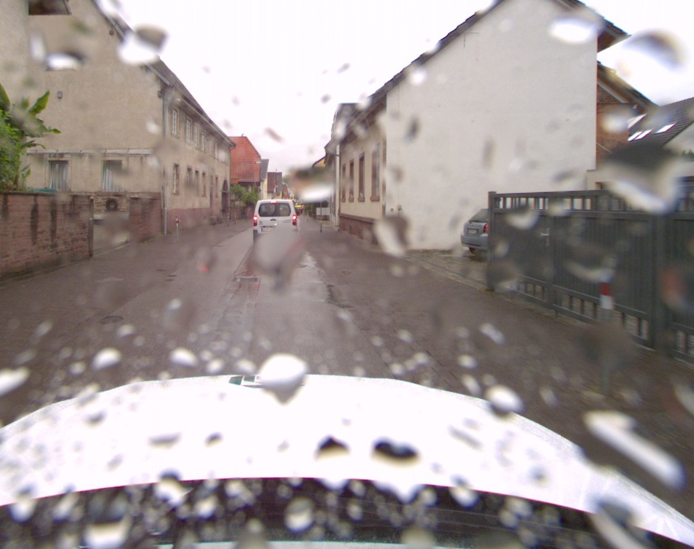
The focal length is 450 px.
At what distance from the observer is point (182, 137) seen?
2280 cm

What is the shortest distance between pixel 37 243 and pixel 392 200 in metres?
10.8

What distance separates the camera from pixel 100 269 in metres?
8.95

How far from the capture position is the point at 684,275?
4880 mm

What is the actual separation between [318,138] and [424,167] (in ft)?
38.5

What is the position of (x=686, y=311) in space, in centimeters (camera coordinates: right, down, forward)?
(302, 28, 492)

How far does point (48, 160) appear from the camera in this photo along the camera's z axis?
18.6 m

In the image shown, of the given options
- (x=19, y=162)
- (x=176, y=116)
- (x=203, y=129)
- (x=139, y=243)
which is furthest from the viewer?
(x=203, y=129)

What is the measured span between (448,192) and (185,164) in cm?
1479

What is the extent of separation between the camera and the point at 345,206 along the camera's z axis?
24865 millimetres

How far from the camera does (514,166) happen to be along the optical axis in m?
15.8

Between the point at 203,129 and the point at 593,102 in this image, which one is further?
the point at 203,129

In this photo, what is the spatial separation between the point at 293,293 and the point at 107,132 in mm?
16590

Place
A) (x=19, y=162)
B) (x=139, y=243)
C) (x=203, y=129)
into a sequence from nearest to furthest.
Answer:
1. (x=19, y=162)
2. (x=139, y=243)
3. (x=203, y=129)

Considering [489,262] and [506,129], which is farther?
[506,129]

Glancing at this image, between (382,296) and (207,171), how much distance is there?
25.0 meters

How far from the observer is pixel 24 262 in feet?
24.6

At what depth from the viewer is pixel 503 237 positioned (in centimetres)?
824

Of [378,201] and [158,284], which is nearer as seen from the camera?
[158,284]

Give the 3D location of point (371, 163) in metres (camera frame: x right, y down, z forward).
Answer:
(0.87, -4.25, 17.52)

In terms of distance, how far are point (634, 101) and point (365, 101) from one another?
33.6 feet

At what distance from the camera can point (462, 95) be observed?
15210mm

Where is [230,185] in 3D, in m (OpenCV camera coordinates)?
(-13.14, -9.78, 48.40)
